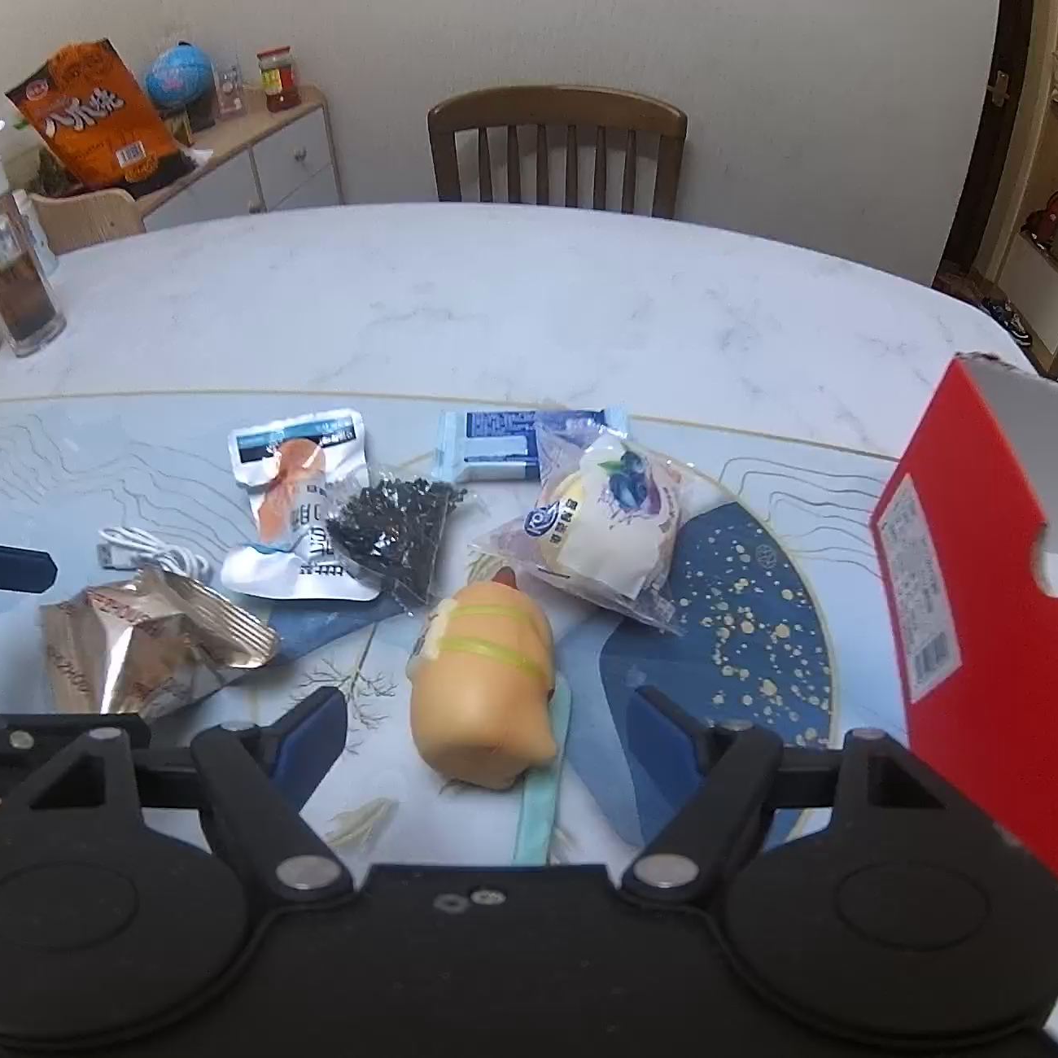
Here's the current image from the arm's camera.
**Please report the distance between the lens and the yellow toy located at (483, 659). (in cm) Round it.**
18

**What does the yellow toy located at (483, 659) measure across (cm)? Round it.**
4

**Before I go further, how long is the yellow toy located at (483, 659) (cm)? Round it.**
7

